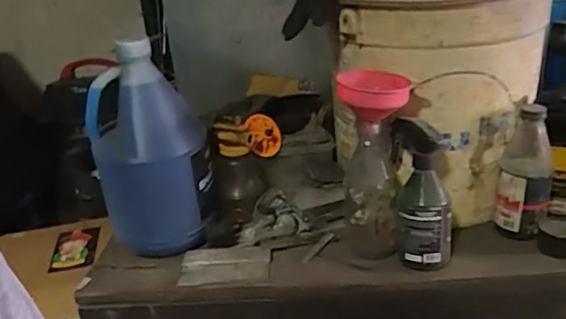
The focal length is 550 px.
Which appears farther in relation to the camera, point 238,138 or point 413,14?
point 238,138

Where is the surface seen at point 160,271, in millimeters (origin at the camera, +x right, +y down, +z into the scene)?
(-158, 144, 703)

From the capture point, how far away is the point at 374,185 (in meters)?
0.643

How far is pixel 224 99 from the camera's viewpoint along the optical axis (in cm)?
100.5

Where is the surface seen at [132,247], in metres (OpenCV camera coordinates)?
(-0.204, 0.119, 0.742)

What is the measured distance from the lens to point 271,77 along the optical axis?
3.175ft

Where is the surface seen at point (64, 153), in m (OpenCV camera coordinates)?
(-0.473, -0.013, 1.187)

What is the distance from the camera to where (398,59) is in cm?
64.7

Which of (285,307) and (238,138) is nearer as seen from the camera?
(285,307)

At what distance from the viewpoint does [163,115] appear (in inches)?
26.93

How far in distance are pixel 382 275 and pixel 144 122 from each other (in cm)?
34.4

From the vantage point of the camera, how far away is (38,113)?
1.311m

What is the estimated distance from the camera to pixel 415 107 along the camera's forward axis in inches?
26.20

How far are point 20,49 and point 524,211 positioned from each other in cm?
129.2

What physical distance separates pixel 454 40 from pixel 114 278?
50.3cm

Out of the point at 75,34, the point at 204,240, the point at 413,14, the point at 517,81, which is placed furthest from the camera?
the point at 75,34

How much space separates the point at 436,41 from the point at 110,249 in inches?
19.71

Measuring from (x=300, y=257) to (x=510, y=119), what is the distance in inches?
12.21

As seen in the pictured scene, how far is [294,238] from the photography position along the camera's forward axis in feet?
2.404

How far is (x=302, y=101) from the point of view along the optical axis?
90.5 cm

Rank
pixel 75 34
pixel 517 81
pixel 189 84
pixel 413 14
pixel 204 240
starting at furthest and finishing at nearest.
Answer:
pixel 75 34 → pixel 189 84 → pixel 204 240 → pixel 517 81 → pixel 413 14

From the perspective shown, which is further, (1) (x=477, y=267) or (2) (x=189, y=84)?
(2) (x=189, y=84)

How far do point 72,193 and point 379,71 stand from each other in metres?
0.810
